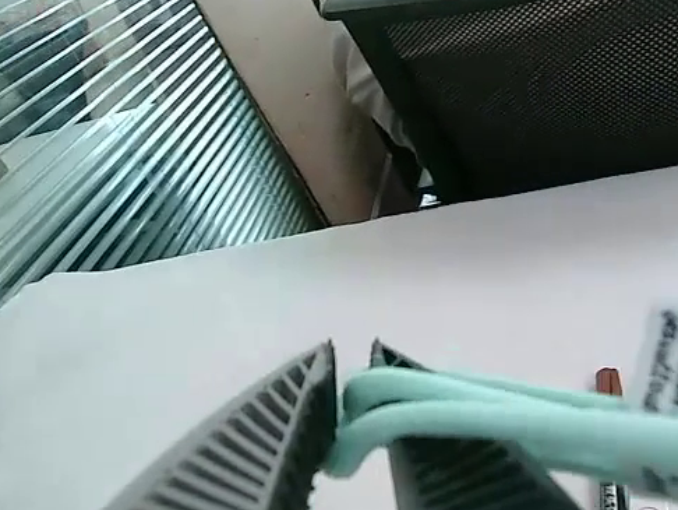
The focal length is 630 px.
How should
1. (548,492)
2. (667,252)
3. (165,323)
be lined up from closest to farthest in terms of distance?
1. (548,492)
2. (667,252)
3. (165,323)

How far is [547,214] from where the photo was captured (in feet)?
1.447

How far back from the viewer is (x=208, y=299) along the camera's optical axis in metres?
0.527

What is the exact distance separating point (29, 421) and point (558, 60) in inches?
20.14

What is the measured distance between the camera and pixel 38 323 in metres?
0.606

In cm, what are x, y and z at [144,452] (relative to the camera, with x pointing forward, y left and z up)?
(42.2, 12.6, -12.8)

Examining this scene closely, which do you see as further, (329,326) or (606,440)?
(329,326)

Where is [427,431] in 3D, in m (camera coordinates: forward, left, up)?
(0.105, -0.015, -0.029)

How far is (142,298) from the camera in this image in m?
0.569

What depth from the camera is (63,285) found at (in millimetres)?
644

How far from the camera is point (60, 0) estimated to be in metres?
0.998

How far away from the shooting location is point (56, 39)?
98.2 cm

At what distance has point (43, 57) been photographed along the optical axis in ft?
3.152

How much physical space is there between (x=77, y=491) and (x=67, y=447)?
45mm

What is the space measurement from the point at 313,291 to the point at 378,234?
0.235 feet

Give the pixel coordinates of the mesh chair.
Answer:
[594,59]

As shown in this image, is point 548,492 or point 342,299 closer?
point 548,492

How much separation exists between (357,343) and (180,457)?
0.323 m
